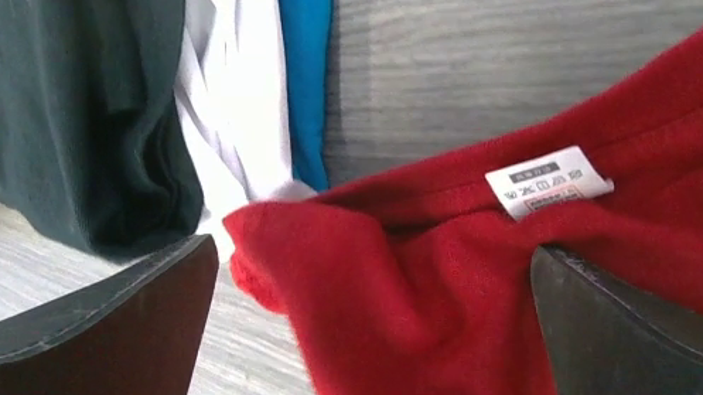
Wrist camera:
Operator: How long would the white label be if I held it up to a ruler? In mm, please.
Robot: ~24 millimetres
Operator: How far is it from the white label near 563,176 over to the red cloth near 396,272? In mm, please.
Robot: ~51 millimetres
